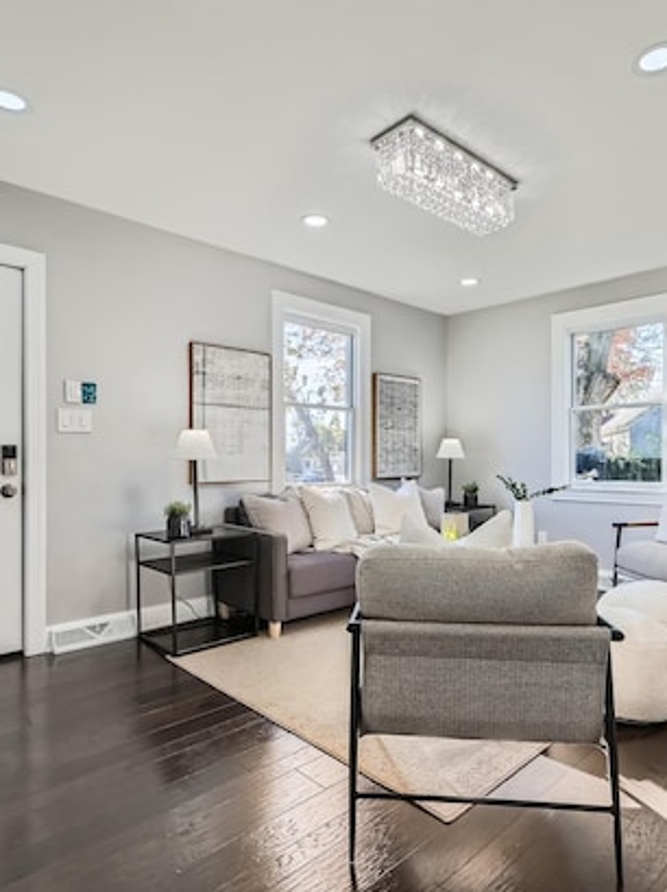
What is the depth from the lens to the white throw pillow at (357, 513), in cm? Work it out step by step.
Opposite edges: (352, 487), (370, 534)
True size parallel to the image plane ≈ 39.8 cm
Apparent size = √((370 - 352)² + (534 - 487)²) = 50 px
Focal length ≈ 580 px
Depth = focal length × true size / apparent size = 580 × 39.8 / 50 = 461.7 cm
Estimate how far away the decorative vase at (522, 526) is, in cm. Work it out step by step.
Opposite edges: (524, 499), (524, 547)
True size parallel to the image plane ≈ 20.4 cm
Apparent size = 547 - 499 = 48 px
Depth = focal length × true size / apparent size = 580 × 20.4 / 48 = 246.5 cm
